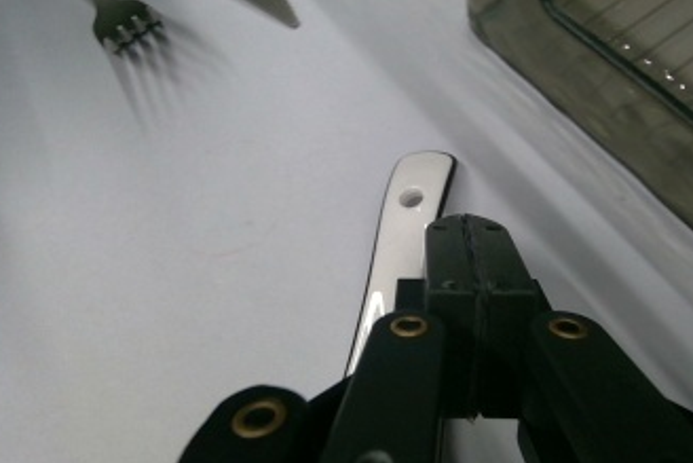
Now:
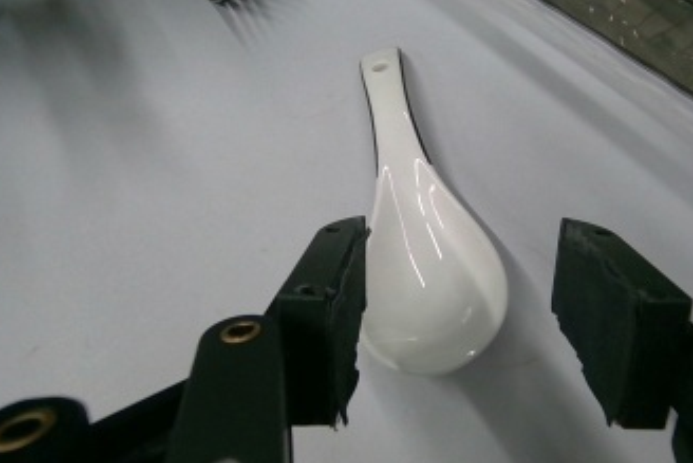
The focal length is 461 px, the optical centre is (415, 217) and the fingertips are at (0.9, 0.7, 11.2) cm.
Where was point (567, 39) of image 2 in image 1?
[582, 165]
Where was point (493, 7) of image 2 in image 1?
[482, 101]
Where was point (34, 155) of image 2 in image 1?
out of view
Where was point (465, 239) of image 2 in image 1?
out of view
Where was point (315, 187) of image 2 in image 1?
[219, 376]
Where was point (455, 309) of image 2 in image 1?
out of view
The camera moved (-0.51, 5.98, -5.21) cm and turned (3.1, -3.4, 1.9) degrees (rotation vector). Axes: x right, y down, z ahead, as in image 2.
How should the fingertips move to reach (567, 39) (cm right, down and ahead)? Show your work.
Match in image 1: (582, 165)
Lens distortion: small
Corrected for the turn = (582, 165) rotated by (-3.1, 3.4, -1.9) degrees = (611, 183)
Parallax in y = 183 - 39 = 144 px
Pixels from centre = 183 - 217 = -34 px
Depth = (focal length * move down - pixels from centre * move ahead) / parallax = (461 * 5.98 - (-34) * (-5.21)) / 144 = (2756.78 - 177.14) / 144 = 2579.64 / 144 = 17.9 cm
Right of the camera = (x - centre x) * depth / focal length = (567 - 415) * 17.9 / 461 = 5.9 cm
Down from the camera = (y - centre y) * depth / focal length = (39 - 217) * 17.9 / 461 = -6.9 cm
Offset = (right, down, depth) - fingertips = (5.9, -6.9, 17.9) - (0.9, 0.7, 11.2) = (5.0, -7.6, 6.7) cm
Is that point where the fingertips would close? no
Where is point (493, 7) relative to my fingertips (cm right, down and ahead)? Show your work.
Match in image 1: (482, 101)
Lens distortion: small
Corrected for the turn = (482, 101) rotated by (-3.1, 3.4, -1.9) degrees = (506, 124)
Parallax in y = 124 - 7 = 117 px
Pixels from centre = 124 - 217 = -93 px
Depth = (focal length * move down - pixels from centre * move ahead) / parallax = (461 * 5.98 - (-93) * (-5.21)) / 117 = (2756.78 - 484.53) / 117 = 2272.25 / 117 = 19.4 cm
Right of the camera = (x - centre x) * depth / focal length = (493 - 415) * 19.4 / 461 = 3.3 cm
Down from the camera = (y - centre y) * depth / focal length = (7 - 217) * 19.4 / 461 = -8.8 cm
Offset = (right, down, depth) - fingertips = (3.3, -8.8, 19.4) - (0.9, 0.7, 11.2) = (2.4, -9.5, 8.2) cm
Is that point where the fingertips would close? no
